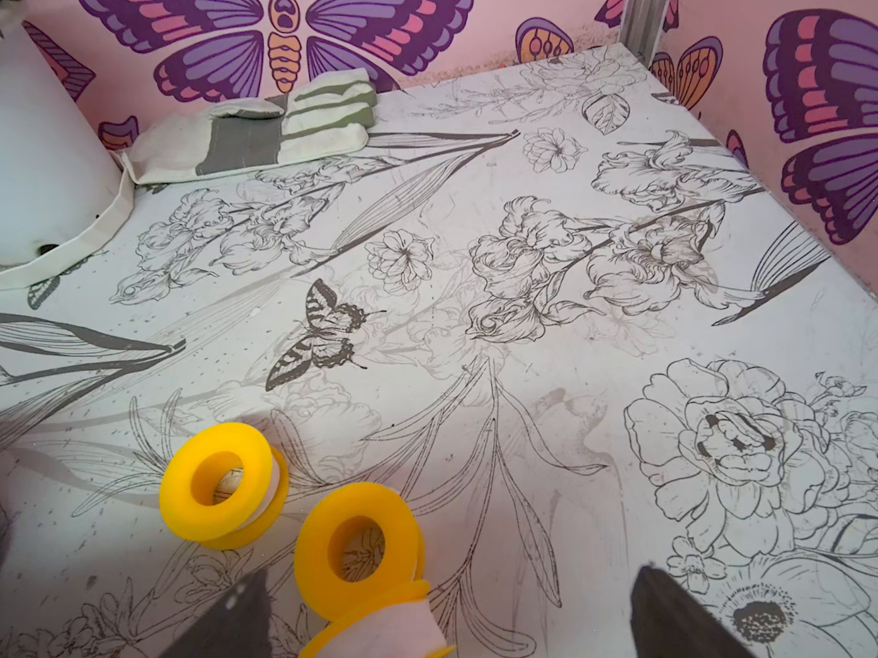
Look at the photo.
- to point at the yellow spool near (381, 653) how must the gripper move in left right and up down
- The offset is 0.03 m left and 0.07 m down.
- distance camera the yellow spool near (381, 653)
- Somewhere near 0.15 m.
